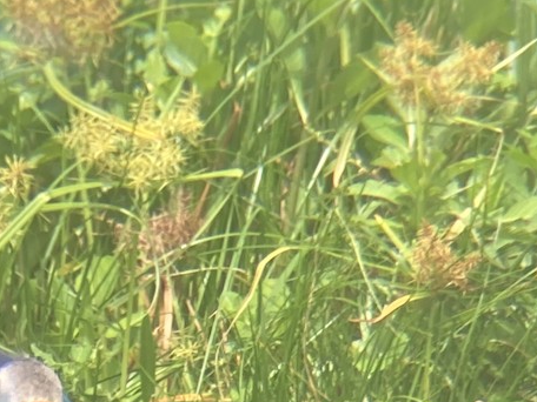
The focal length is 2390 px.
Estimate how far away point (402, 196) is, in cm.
175.0
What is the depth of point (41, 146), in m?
1.742
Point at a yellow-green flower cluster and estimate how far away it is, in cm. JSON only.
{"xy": [138, 141], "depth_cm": 171.9}
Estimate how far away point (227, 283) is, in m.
1.745
